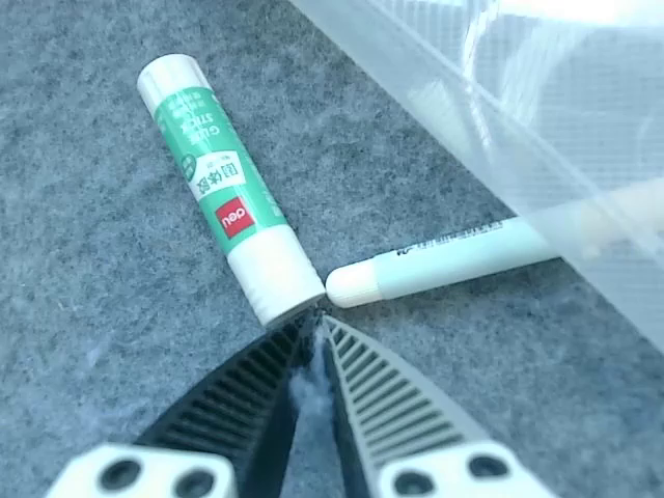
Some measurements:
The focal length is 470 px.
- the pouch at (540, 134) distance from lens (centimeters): 12
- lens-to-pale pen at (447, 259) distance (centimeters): 11
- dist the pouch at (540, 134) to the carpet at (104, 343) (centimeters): 14
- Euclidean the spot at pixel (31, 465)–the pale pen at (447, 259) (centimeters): 16
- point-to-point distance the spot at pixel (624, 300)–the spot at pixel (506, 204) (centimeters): 3
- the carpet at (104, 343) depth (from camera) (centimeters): 15
